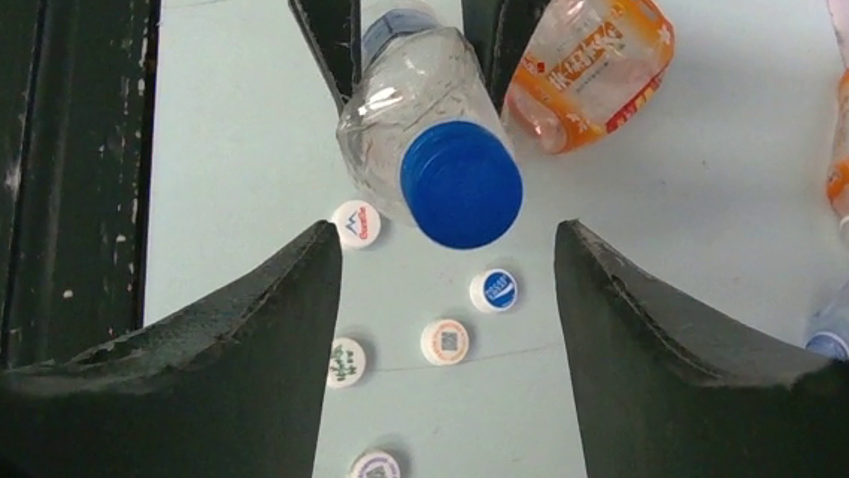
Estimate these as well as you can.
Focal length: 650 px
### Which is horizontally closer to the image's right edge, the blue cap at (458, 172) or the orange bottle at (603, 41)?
the orange bottle

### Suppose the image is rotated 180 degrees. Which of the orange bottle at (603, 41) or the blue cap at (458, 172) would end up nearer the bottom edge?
the orange bottle

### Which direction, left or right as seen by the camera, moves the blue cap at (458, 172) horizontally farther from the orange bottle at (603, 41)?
left

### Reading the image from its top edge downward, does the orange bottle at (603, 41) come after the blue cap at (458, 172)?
no

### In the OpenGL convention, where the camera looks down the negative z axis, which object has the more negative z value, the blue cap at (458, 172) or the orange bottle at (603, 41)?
the orange bottle

